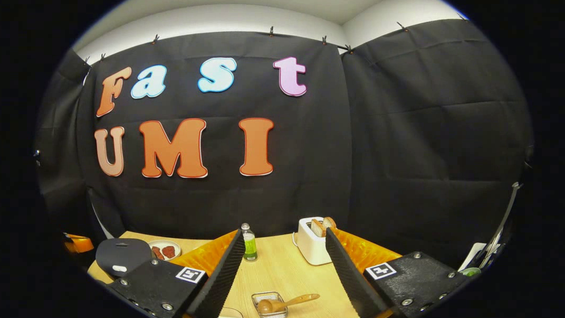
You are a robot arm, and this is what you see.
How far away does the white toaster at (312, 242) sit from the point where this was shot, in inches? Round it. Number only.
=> 20
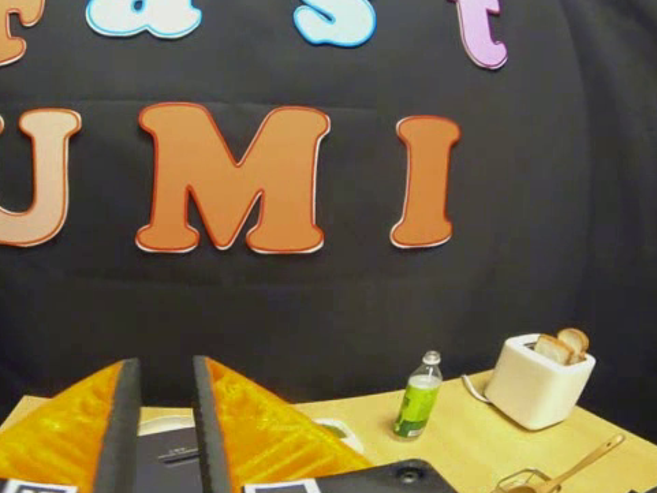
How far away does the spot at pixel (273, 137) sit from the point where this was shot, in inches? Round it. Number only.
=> 32
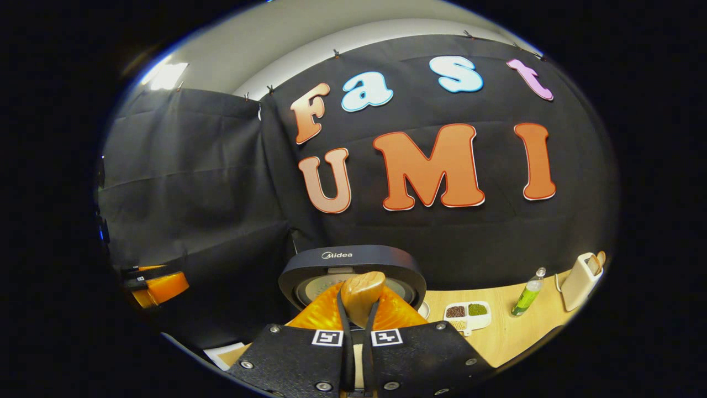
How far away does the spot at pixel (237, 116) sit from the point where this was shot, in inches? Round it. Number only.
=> 31
